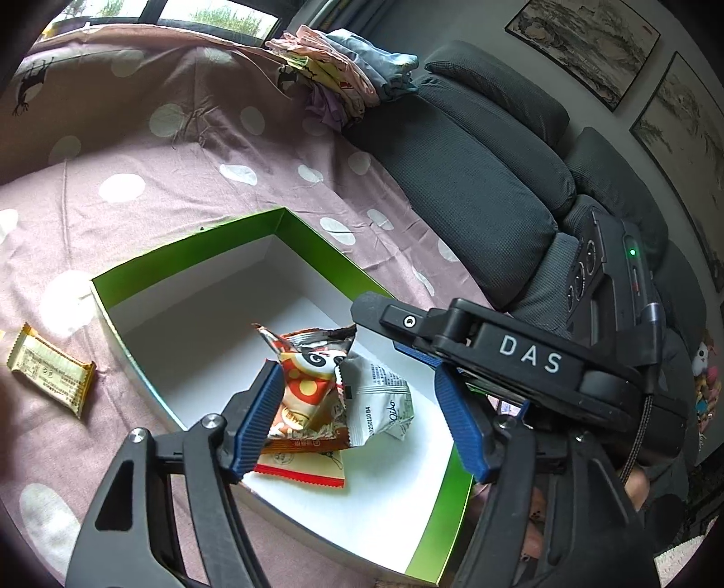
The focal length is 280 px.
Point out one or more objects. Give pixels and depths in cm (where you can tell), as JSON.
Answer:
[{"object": "yellow wafer bar", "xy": [50, 376]}, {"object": "green box", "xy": [317, 247], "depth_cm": 26.4}, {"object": "panda snack bag", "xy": [312, 385], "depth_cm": 15.9}, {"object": "dark grey sofa", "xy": [475, 158], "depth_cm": 67.1}]

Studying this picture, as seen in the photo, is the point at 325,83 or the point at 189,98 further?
the point at 325,83

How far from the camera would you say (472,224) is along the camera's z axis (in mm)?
642

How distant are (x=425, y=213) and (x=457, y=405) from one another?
62.7cm

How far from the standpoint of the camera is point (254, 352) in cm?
22.0

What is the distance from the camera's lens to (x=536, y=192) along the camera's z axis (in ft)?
2.283

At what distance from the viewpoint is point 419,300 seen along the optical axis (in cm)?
44.1

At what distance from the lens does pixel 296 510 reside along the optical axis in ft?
0.478

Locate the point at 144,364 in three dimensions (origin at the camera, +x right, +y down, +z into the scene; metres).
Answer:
(-0.163, 0.051, 0.154)

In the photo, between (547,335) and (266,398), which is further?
(266,398)

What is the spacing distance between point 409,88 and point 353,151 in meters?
0.347

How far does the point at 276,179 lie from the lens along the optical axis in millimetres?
457

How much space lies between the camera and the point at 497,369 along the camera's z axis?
0.074m

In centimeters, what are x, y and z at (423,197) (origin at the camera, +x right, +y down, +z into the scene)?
(15.1, -24.4, 65.3)

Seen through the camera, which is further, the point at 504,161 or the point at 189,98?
the point at 504,161

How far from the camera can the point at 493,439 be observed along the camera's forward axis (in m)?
0.069

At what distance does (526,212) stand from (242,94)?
0.753 m

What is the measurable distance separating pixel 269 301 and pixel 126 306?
14.3 cm
